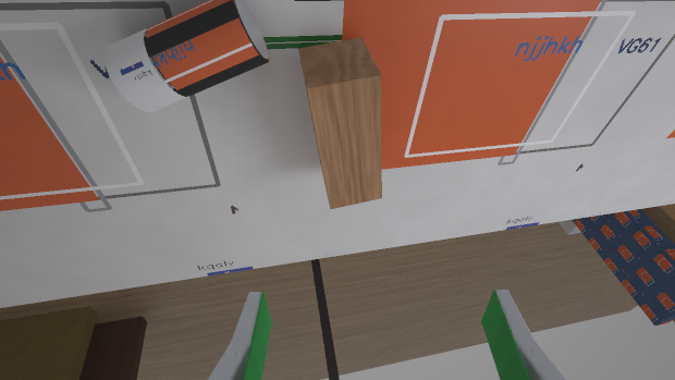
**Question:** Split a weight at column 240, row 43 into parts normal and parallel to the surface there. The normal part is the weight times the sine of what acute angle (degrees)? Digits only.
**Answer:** 81

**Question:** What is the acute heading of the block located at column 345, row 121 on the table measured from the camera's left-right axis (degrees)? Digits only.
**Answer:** 84

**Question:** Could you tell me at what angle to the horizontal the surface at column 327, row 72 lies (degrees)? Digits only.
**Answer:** 90

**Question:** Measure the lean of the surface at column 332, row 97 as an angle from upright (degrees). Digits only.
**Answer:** 90

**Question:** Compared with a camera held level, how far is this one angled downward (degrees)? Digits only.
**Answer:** 39

